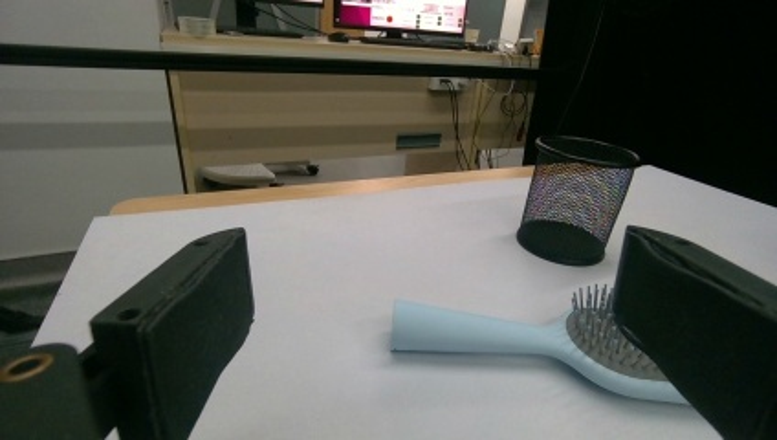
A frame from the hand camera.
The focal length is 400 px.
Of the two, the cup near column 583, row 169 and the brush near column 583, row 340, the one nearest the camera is the brush.
